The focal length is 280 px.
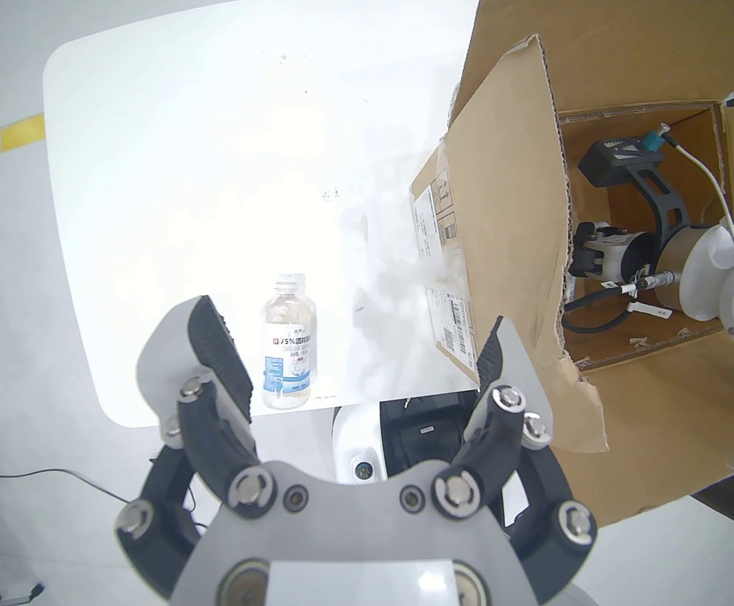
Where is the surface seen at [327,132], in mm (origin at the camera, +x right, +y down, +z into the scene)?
(-40, -240, 372)

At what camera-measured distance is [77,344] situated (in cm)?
100.0

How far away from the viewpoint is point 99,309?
39.0cm

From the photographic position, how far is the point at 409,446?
82.0 cm

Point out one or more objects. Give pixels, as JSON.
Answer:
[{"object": "small clear bottle", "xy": [288, 345]}]

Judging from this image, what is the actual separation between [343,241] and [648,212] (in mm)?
407

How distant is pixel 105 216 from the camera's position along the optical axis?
37.3 cm

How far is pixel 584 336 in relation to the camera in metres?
0.345

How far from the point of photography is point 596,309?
1.210 ft

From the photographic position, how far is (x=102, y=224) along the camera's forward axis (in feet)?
1.229

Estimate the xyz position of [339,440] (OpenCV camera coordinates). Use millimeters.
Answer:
(-48, 366, 742)

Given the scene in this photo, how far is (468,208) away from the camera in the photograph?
0.685 ft

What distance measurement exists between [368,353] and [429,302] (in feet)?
0.392

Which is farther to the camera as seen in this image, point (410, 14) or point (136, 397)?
point (136, 397)

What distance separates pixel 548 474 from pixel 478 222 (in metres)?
0.170

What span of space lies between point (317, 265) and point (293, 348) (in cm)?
13.4
